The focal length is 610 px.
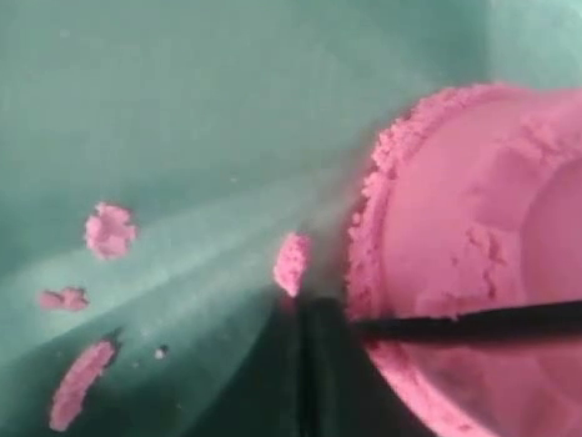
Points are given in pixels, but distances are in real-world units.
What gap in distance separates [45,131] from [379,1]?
72 mm

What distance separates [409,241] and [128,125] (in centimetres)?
5.7

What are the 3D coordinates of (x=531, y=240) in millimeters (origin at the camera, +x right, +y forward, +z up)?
(38, 97, -3)

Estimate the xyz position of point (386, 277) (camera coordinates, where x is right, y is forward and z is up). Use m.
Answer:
(0.018, 0.117, -0.011)

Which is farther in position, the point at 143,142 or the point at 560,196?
the point at 143,142

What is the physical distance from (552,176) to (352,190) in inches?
1.60

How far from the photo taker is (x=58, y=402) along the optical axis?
11.4 cm

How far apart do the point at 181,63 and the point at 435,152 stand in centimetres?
5.2

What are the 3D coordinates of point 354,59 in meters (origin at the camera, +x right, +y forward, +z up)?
(0.013, 0.127, 0.033)

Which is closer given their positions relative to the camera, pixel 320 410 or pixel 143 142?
pixel 320 410

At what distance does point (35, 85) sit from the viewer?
11.4cm

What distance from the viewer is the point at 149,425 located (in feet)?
0.39

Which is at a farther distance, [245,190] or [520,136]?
[245,190]

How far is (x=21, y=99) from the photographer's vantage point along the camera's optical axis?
11.3 centimetres

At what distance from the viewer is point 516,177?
0.320ft

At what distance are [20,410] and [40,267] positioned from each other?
0.98 inches

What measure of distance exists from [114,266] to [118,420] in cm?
2.8

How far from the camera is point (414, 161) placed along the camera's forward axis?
0.392 feet

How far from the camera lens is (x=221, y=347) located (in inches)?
4.74

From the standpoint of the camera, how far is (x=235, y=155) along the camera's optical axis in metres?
0.12

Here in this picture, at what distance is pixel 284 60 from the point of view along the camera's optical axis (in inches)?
4.87
